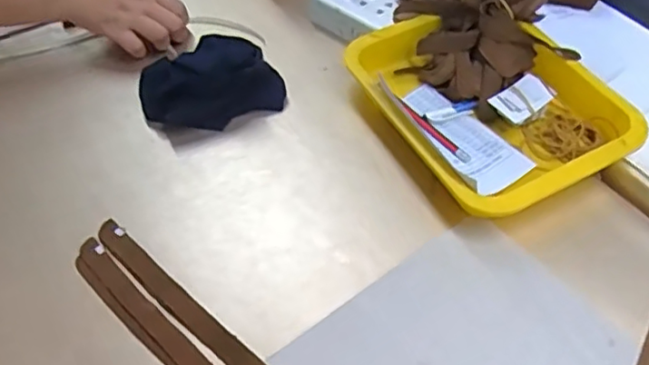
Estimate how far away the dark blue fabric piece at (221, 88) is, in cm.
63.1
